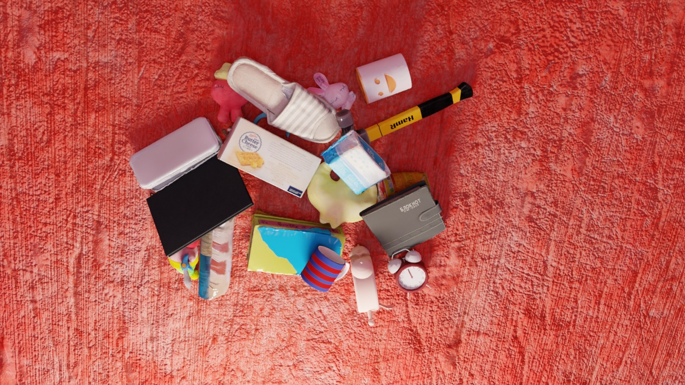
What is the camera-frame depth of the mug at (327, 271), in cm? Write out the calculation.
Edges: (336, 253), (312, 288)
Physical size parallel to the image plane ≈ 9.7 cm
Size in the image = √((336 - 312)² + (288 - 253)²) = 42 px
Focal length ≈ 490 px
Depth = focal length × physical size / size in the image = 490 × 9.7 / 42 = 113.2 cm
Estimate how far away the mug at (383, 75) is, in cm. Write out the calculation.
Edges: (360, 86), (408, 68)
Physical size parallel to the image plane ≈ 11.2 cm
Size in the image = √((408 - 360)² + (86 - 68)²) = 51 px
Depth = focal length × physical size / size in the image = 490 × 11.2 / 51 = 107.6 cm
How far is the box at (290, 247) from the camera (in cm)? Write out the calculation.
Edges: (249, 241), (342, 254)
Physical size parallel to the image plane ≈ 22.3 cm
Size in the image = √((342 - 249)² + (254 - 241)²) = 94 px
Depth = focal length × physical size / size in the image = 490 × 22.3 / 94 = 116.2 cm
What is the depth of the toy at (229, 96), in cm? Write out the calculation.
Edges: (220, 67), (235, 120)
Physical size parallel to the image plane ≈ 12.3 cm
Size in the image = √((235 - 220)² + (120 - 67)²) = 55 px
Depth = focal length × physical size / size in the image = 490 × 12.3 / 55 = 109.6 cm
